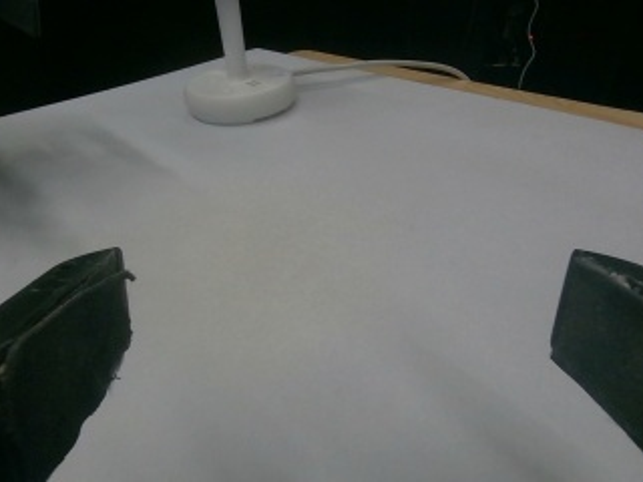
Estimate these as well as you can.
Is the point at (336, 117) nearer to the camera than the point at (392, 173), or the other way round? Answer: the point at (392, 173)
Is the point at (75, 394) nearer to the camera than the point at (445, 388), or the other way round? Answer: the point at (75, 394)
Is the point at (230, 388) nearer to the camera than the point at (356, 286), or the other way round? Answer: the point at (230, 388)
